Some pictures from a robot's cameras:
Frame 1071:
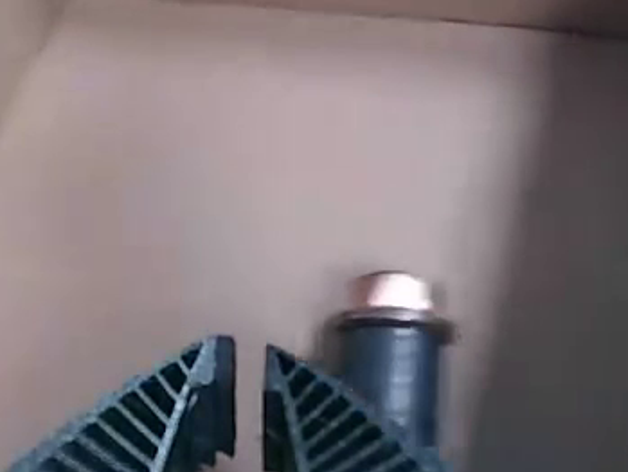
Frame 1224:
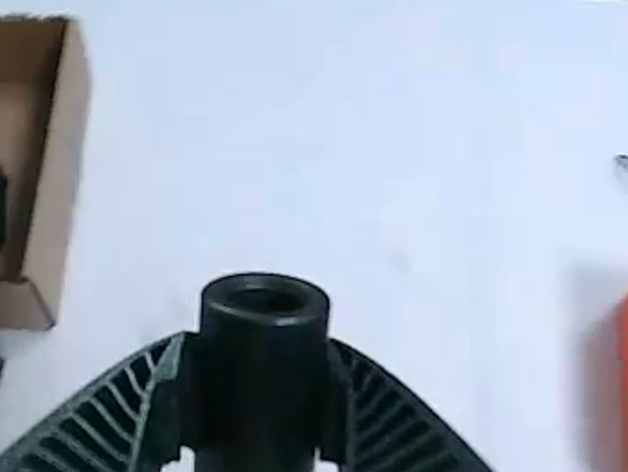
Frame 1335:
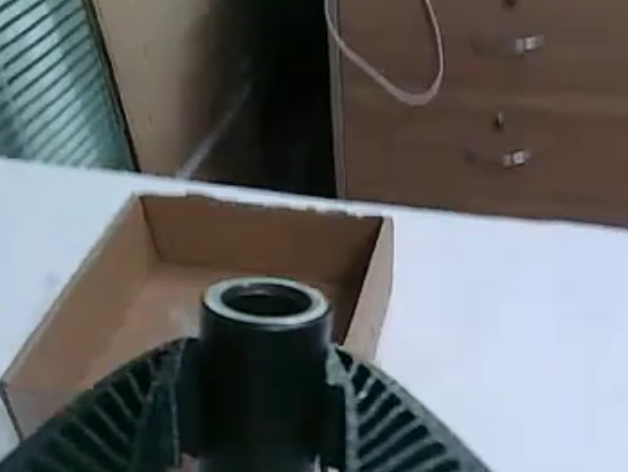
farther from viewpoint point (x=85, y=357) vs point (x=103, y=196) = Point (x=103, y=196)
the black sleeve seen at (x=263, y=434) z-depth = 13.0cm
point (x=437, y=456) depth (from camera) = 10.3cm
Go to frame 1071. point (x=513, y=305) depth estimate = 15.7cm
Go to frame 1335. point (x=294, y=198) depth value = 54.8cm
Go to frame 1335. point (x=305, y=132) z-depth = 205.4cm
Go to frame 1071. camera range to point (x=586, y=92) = 17.5cm
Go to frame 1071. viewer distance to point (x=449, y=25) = 18.9cm
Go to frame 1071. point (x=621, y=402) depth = 14.6cm
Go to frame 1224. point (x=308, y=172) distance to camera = 44.0cm
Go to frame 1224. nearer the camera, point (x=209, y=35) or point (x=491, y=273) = Point (x=491, y=273)
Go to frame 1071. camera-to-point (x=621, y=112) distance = 17.1cm
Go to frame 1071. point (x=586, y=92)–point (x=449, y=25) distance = 3.5cm
